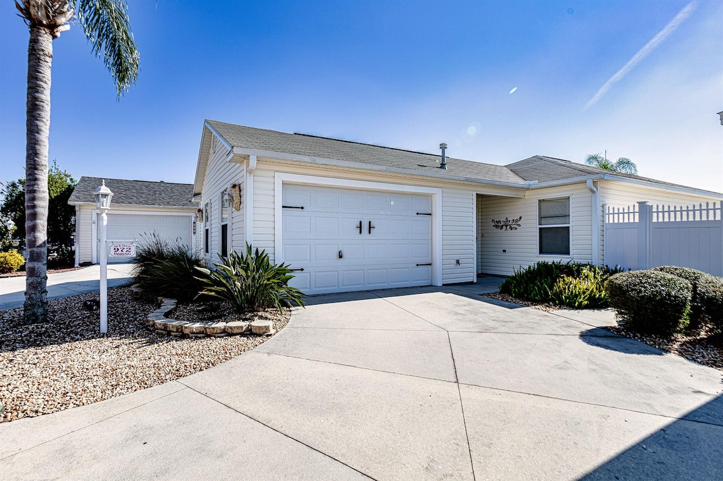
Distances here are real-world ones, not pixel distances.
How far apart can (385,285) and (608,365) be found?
5.04m

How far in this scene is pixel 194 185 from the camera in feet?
39.7

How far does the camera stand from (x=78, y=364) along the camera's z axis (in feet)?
10.9

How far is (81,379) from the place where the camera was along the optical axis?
2990 mm

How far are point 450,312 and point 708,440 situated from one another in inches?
141

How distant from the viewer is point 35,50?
182 inches

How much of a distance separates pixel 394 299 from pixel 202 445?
16.4ft

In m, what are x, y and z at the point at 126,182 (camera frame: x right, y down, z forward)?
(-13.82, -3.41, 18.34)

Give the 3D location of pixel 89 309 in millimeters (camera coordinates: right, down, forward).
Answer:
(-4873, 1241, 5582)

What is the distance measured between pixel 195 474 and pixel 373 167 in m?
6.32

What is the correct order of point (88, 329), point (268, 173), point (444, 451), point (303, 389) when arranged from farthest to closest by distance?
1. point (268, 173)
2. point (88, 329)
3. point (303, 389)
4. point (444, 451)

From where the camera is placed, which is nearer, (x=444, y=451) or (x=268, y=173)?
(x=444, y=451)

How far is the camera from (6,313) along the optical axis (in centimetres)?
535

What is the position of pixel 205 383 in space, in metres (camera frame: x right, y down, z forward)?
(-1.47, 1.35, 2.94)

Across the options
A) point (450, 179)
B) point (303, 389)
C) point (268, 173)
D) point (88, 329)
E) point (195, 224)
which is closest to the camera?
point (303, 389)

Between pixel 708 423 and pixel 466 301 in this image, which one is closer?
pixel 708 423

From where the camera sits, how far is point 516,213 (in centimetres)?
1010

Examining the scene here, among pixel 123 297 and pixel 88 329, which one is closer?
pixel 88 329

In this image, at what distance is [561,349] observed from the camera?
149 inches

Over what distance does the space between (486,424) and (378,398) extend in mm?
850

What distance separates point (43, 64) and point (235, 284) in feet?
14.3

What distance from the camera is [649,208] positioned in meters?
7.21

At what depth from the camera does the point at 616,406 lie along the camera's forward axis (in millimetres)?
2496
